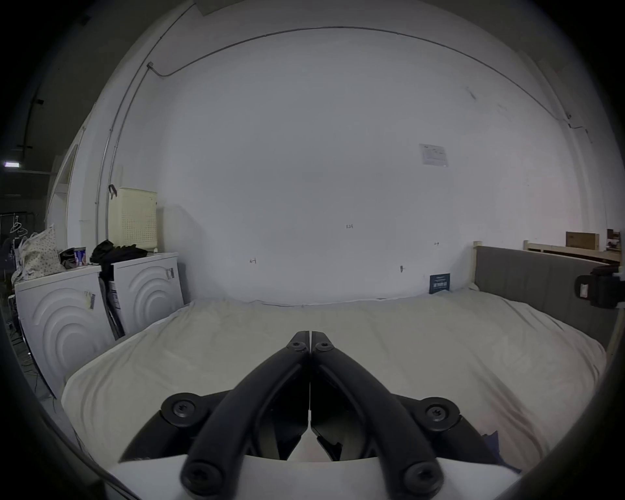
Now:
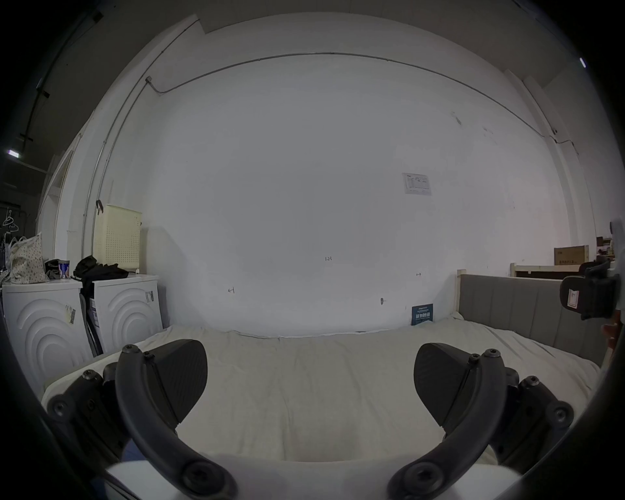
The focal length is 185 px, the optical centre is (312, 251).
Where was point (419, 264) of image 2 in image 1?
[437, 234]
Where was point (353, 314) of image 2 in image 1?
[373, 282]
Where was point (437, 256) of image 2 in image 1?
[454, 227]
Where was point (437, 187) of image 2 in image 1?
[454, 159]
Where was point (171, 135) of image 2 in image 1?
[180, 114]
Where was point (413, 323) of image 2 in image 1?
[431, 292]
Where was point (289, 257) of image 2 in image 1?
[310, 226]
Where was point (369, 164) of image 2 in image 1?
[386, 134]
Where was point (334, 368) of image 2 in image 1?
[361, 331]
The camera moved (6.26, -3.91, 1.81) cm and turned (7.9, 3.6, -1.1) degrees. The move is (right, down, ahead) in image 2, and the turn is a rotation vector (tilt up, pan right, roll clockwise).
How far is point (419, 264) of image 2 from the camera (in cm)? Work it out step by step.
Same point in image 1: (437, 234)
Lens distortion: too large to triangulate
Depth by eye: about 112.4 cm
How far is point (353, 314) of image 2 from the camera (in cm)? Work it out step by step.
Same point in image 1: (373, 282)
Lens distortion: small
Corrected for the turn = (373, 282) rotated by (-7.9, -3.6, 1.1) degrees = (361, 309)
Shift in x = 361 - 353 = 8 px, too small to triangulate
Depth by eye: about 111.3 cm
